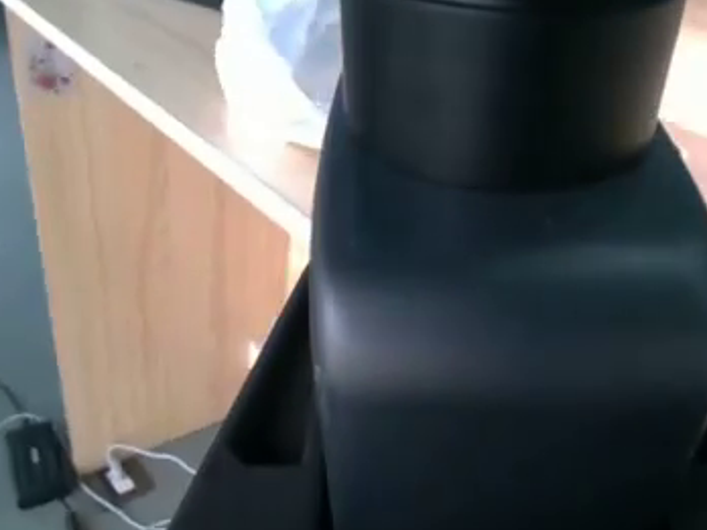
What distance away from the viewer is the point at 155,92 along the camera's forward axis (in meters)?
0.581

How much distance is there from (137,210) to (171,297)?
21.6 centimetres

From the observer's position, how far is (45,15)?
2.553 feet

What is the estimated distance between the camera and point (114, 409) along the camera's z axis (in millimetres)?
1477

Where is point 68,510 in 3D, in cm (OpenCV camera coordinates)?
(-59.4, 51.8, 143.2)

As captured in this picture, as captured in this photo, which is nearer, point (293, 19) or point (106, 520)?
point (293, 19)

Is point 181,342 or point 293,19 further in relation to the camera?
point 181,342

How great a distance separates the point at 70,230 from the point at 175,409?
524 mm

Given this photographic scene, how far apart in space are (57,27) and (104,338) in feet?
2.536

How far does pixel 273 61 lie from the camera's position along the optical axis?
1.772 feet

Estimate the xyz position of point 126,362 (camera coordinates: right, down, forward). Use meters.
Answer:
(-0.468, 0.206, 1.432)

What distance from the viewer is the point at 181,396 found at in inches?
61.21

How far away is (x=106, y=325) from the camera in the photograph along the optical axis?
1365 millimetres

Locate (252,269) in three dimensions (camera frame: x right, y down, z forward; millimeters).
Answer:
(-214, 11, 1481)

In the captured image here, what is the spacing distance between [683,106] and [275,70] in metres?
0.457

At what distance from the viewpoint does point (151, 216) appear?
1.297 meters

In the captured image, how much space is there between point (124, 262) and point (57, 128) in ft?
0.938

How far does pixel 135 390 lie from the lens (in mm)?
1480

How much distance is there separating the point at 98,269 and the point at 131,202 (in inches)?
5.75

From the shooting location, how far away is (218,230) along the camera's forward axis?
138.6cm
